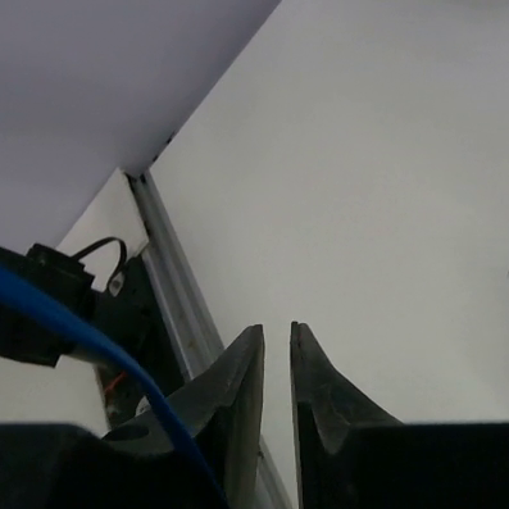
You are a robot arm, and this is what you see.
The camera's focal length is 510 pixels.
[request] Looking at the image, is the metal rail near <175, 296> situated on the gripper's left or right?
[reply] left
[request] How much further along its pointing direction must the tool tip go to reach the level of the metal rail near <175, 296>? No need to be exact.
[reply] 8 in
